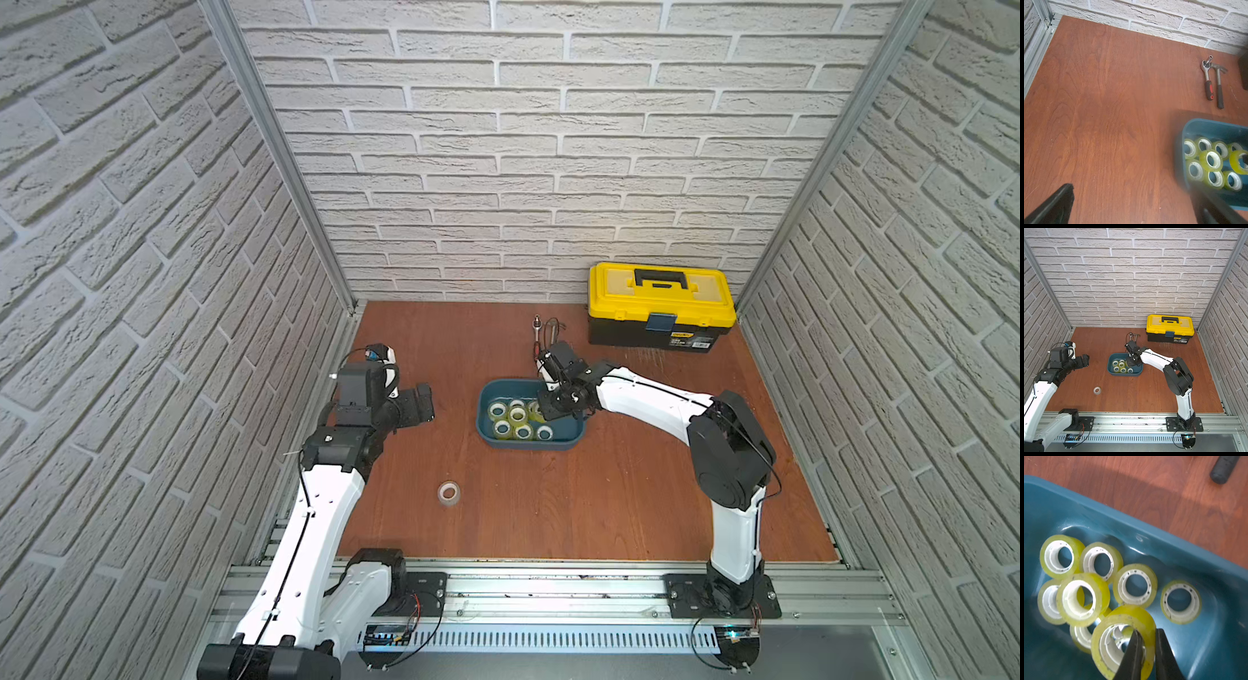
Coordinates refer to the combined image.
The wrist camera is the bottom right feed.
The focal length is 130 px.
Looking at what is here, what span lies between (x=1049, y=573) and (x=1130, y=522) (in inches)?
4.90

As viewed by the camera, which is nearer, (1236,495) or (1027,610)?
(1236,495)

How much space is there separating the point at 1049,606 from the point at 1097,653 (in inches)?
4.07

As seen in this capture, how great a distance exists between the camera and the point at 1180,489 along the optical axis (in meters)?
0.134

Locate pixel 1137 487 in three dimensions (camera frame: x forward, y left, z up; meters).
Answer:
(0.146, -0.002, 0.088)

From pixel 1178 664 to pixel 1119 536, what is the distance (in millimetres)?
152

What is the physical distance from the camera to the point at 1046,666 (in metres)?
0.142

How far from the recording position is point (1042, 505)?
5.17 inches

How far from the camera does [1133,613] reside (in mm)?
88

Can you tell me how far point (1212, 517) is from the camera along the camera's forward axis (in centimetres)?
12.8

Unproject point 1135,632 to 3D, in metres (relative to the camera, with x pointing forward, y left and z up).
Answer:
(0.086, 0.000, -0.040)

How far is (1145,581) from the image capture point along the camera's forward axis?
145 mm

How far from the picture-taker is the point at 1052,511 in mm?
144

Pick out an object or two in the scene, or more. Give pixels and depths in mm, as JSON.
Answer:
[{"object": "storage box", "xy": [1237, 611], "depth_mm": 107}]

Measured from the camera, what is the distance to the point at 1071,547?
0.147 meters

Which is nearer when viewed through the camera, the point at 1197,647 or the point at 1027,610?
the point at 1197,647

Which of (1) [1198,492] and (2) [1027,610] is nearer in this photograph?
(1) [1198,492]

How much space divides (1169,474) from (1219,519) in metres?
0.072
